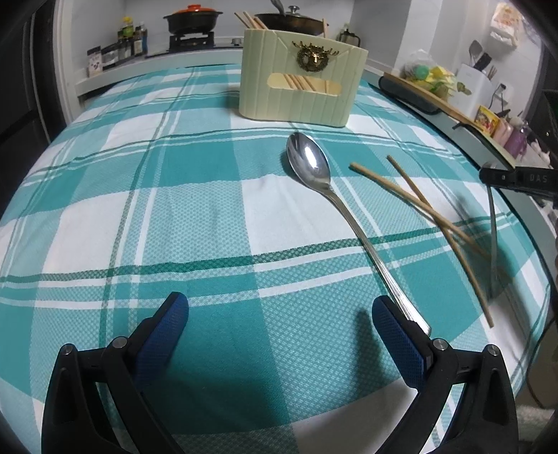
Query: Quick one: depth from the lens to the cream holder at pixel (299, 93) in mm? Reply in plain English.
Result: Estimated at 242 mm.
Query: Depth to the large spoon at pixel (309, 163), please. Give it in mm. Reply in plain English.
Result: Around 180 mm.
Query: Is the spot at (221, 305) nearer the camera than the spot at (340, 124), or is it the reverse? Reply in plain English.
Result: The spot at (221, 305), it seems.
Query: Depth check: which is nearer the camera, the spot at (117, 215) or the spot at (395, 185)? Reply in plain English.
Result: I'd say the spot at (117, 215).
